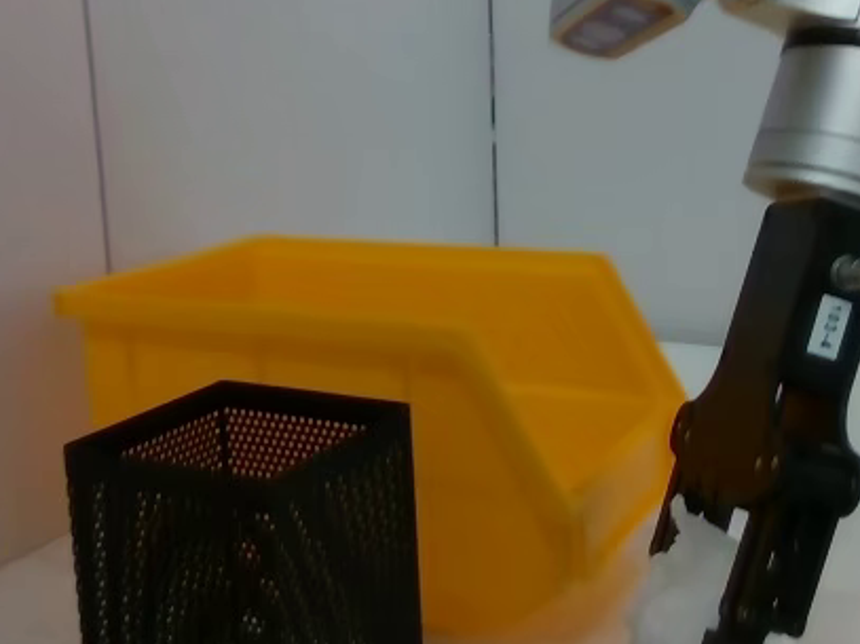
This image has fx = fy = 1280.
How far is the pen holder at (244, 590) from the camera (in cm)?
35.9
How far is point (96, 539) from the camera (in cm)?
35.1
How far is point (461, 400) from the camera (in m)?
0.432
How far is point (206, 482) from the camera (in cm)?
32.8
